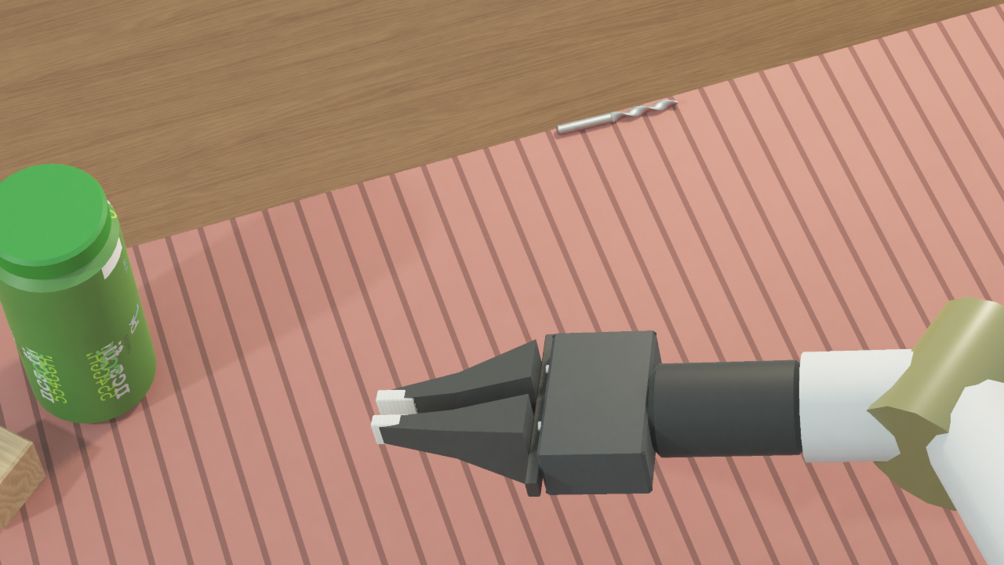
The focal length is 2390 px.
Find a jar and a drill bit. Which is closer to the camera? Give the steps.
Jar: at (72, 295), depth ~ 115.5 cm
Drill bit: at (612, 117), depth ~ 135.5 cm
Depths: 115.5 < 135.5
Closer to the camera: jar
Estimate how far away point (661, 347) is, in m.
1.270
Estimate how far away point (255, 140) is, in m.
2.355
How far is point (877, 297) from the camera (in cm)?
128.4
